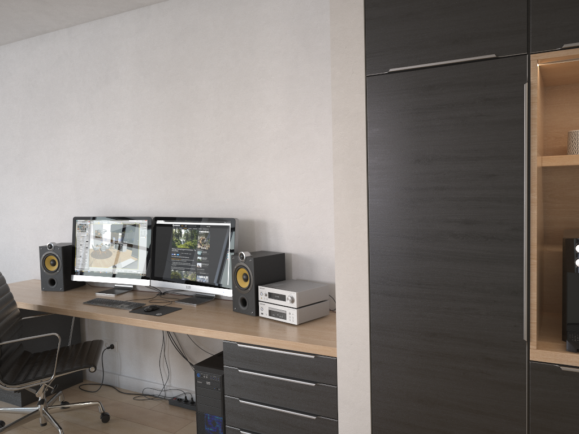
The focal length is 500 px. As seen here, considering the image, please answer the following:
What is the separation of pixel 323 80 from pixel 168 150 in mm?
1202

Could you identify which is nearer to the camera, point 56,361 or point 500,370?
point 500,370

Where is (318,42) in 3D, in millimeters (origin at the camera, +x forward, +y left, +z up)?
(2784, -162, 972)

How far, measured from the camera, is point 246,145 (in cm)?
306

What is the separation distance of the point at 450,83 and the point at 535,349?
102 centimetres

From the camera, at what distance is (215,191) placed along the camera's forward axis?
3199mm

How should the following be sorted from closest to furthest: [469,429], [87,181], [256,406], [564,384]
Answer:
[564,384] < [469,429] < [256,406] < [87,181]

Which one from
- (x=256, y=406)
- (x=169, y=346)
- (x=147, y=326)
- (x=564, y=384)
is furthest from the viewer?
(x=169, y=346)

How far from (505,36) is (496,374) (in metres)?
1.23

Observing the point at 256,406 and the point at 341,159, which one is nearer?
the point at 341,159

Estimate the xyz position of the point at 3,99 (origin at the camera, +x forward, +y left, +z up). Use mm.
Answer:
(4222, 2411, 988)

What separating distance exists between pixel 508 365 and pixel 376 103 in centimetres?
112

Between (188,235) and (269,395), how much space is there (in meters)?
1.19

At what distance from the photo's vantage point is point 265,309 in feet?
8.87

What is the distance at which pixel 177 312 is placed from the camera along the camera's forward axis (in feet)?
9.50

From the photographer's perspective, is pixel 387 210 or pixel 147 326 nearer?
pixel 387 210

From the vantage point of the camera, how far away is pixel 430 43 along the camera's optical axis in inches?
75.3

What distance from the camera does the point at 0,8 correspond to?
3.34m

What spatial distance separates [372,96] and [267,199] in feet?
3.77

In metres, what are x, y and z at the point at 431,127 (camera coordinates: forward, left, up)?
(1.93, -0.55, 0.34)

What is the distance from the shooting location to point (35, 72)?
399 centimetres

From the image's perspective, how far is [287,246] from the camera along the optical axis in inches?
117

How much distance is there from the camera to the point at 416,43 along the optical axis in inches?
76.2
